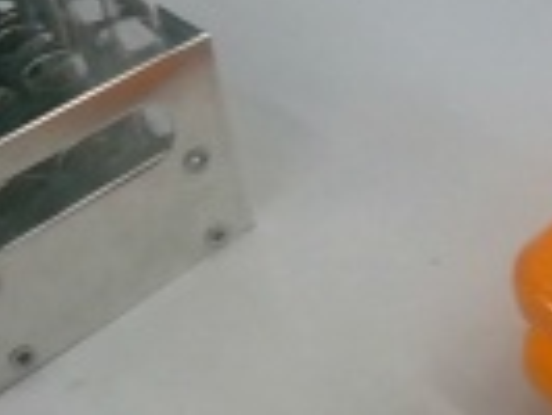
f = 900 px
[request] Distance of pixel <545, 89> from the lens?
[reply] The distance between the lens and pixel <545, 89> is 329 millimeters.
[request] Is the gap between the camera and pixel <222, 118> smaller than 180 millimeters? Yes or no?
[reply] No
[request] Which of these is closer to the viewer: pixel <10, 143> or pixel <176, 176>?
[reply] Comparing pixel <10, 143> and pixel <176, 176>, the smaller distance from the camera belongs to pixel <10, 143>.
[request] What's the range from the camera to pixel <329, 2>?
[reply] Judging by eye, pixel <329, 2> is 402 millimeters from the camera.
